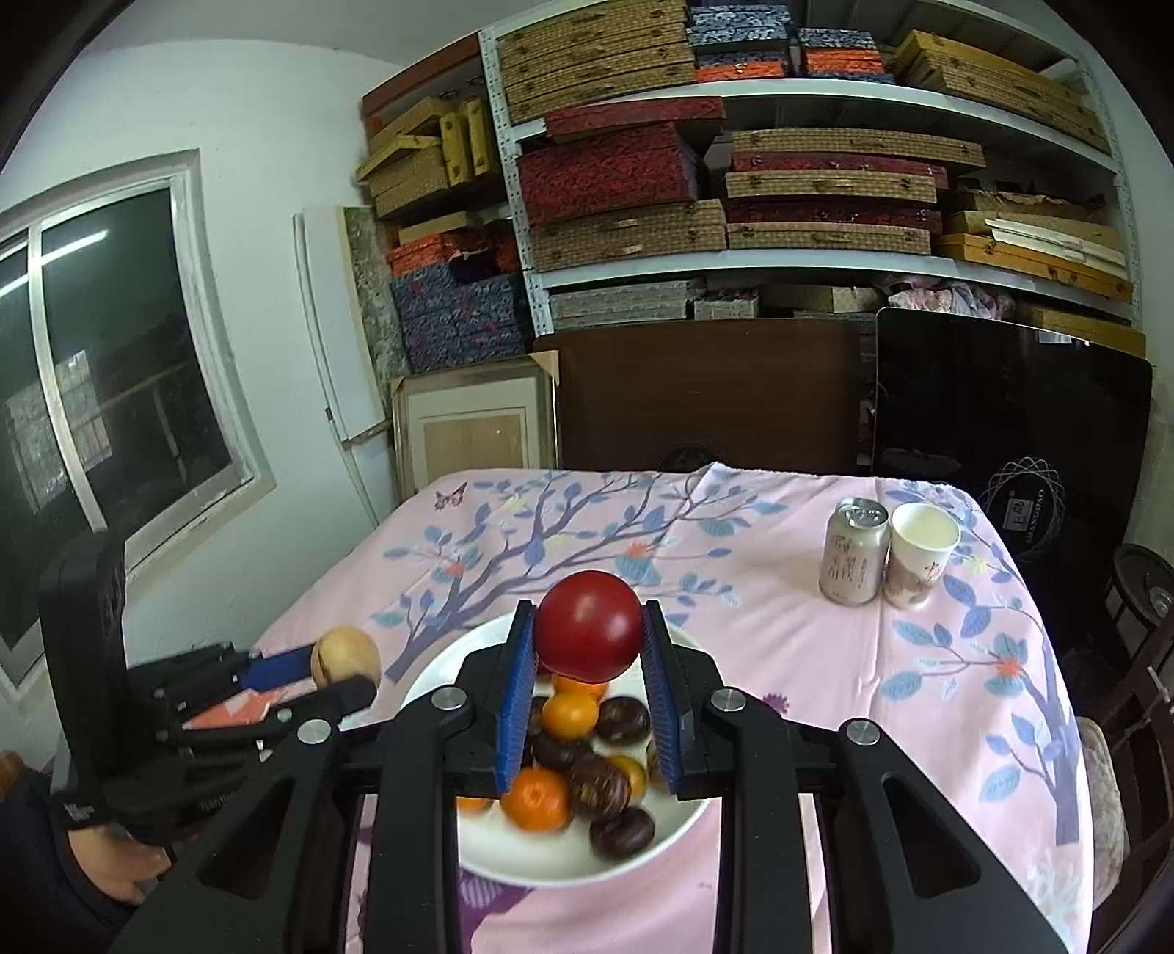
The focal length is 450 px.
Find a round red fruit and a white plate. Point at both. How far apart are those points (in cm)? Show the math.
Round red fruit: pixel (588, 624), depth ≈ 10.6 cm
White plate: pixel (503, 853), depth ≈ 22.8 cm
Difference in the image plane ≈ 21.1 cm
Depth difference = 22.8 - 10.6 = 12.2 cm
Total distance = sqrt(difference in the image plane^2 + depth difference^2) = sqrt(21.1^2 + 12.2^2) = 24.4 cm
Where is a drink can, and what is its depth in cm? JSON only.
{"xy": [853, 548], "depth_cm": 35.2}
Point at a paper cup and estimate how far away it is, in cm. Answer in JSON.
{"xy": [927, 534], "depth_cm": 31.9}
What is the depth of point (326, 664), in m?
0.175
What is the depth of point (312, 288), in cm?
114.0
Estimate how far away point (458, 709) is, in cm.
7.5
